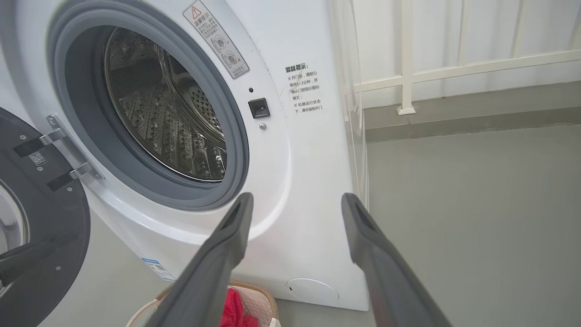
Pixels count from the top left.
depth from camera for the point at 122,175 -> It's 40.0cm away.
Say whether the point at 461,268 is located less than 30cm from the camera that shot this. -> No.
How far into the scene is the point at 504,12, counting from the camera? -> Looks like 69.5cm.
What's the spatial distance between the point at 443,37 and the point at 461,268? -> 78.0cm or so.
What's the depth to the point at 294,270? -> It's about 39.4cm away.
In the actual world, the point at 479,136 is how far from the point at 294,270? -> I get 87.9cm.
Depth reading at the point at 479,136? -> Depth: 82.0cm.
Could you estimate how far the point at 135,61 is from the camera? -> About 50.9cm from the camera.
